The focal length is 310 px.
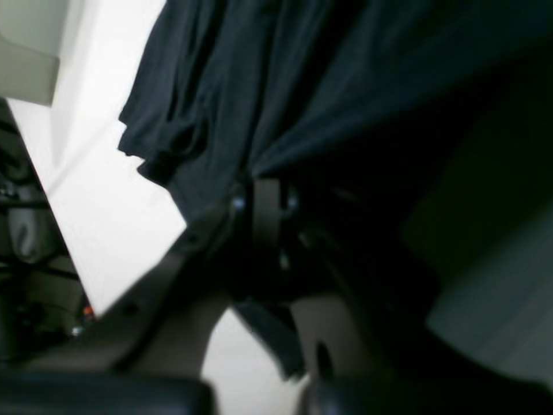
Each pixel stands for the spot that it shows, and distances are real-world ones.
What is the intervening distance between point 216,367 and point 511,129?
0.953 feet

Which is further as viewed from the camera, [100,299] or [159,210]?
[100,299]

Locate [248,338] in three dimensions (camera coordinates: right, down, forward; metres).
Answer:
(-0.025, 0.113, 0.268)

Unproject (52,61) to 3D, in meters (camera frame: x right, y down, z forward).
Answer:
(-0.432, -0.281, 0.575)

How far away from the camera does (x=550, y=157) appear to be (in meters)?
0.142

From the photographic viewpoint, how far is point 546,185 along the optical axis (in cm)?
14.4

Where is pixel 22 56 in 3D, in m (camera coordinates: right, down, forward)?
(-0.468, -0.277, 0.544)

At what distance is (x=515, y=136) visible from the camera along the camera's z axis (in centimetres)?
15.0

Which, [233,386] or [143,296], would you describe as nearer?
[143,296]

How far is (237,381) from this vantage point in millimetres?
278

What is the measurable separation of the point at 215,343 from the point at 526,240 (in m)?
0.254

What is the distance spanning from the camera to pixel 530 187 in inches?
5.79

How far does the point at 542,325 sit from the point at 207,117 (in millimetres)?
264

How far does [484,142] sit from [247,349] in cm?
22.8

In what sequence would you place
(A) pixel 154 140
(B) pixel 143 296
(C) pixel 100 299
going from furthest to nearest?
(C) pixel 100 299 → (A) pixel 154 140 → (B) pixel 143 296

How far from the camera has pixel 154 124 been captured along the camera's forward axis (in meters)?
0.340

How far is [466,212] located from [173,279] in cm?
15.2

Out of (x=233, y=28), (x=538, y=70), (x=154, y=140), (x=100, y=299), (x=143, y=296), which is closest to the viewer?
(x=143, y=296)

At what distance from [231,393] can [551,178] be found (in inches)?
11.12

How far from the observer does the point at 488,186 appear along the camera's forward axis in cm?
15.7

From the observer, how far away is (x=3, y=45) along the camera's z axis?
1.695 feet

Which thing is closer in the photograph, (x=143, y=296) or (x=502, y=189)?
(x=143, y=296)

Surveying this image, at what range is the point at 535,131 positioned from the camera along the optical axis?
0.146 meters
